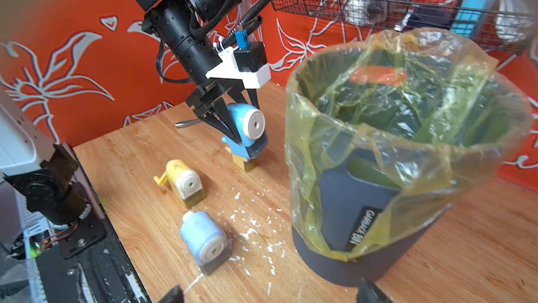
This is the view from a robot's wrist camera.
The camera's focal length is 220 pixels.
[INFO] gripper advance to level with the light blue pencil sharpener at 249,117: 11.1 in
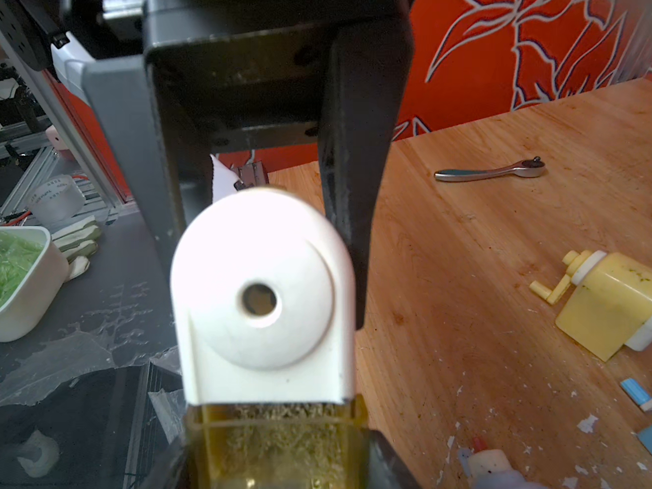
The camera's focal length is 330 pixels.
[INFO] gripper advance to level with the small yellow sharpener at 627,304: 6.9 in
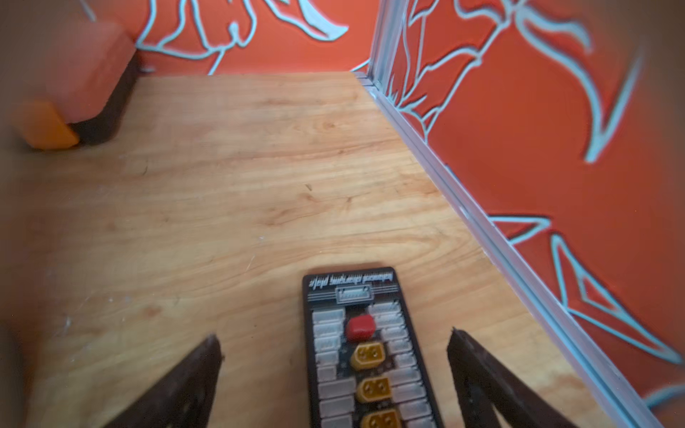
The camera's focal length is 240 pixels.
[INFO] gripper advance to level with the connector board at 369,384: 0.5 in
